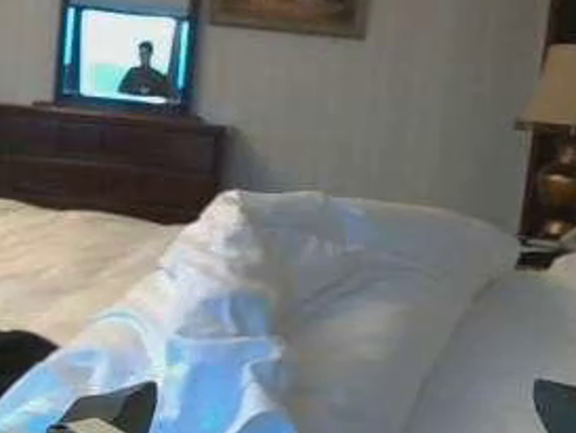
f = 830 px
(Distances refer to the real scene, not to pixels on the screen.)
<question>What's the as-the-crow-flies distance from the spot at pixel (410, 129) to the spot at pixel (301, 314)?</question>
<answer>approx. 3321 millimeters</answer>
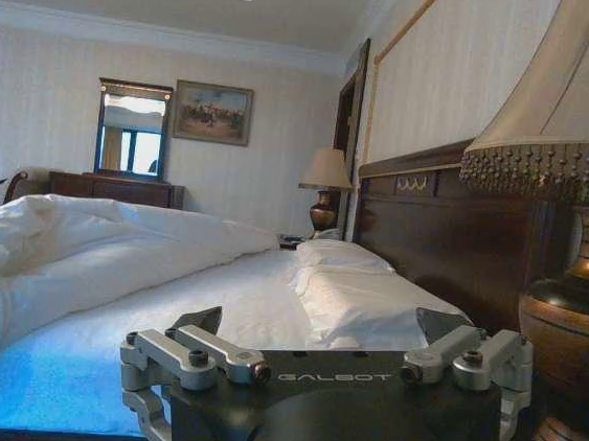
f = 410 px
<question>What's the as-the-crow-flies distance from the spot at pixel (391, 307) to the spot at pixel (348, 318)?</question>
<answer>approx. 123 millimeters</answer>
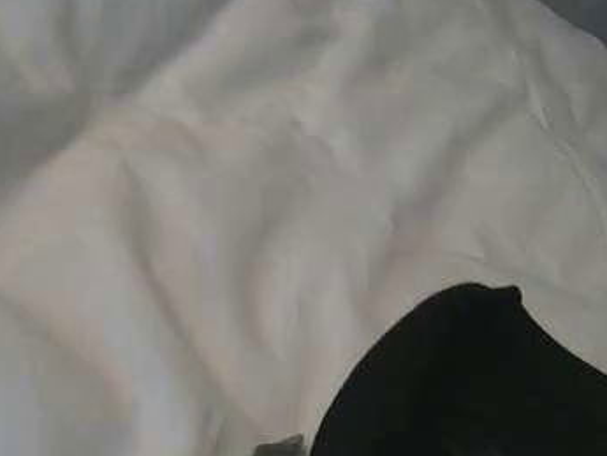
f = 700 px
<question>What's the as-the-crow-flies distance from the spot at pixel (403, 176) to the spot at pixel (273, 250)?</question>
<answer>approx. 143 millimeters</answer>
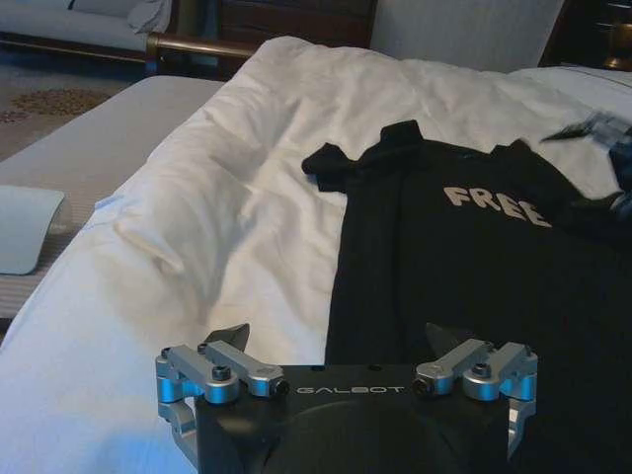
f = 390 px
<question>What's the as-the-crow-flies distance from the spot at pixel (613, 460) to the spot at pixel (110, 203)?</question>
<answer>approx. 495 millimeters</answer>
